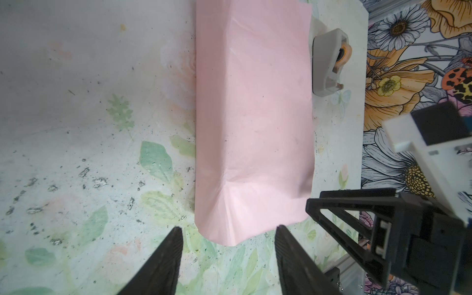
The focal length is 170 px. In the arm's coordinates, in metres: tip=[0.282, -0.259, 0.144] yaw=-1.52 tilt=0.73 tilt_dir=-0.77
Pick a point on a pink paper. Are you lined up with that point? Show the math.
Pink paper: at (256, 154)
Where the gripper would land if it went straight down: (169, 187)
Offset right in the picture: about 0.066 m
Offset up in the picture: about 0.041 m
Picture right, in the arm's axes = (cos(yaw), sin(yaw)) = (cos(-1.52), sin(-1.52)) = (0.051, -0.999)
Picture up, in the arm's axes = (-sin(yaw), cos(yaw)) = (0.999, 0.051)
Move = offset right * picture right + offset up * picture up = 0.066 * (0.051, -0.999) + 0.041 * (0.999, 0.051) = (0.044, -0.064) m
Target = tip + move = (0.282, -0.259) + (0.044, -0.064) = (0.326, -0.323) m
Length of the move = sqrt(0.044^2 + (-0.064)^2) = 0.078 m
Lined up (within 0.02 m)? 0.078 >= 0.02, so no
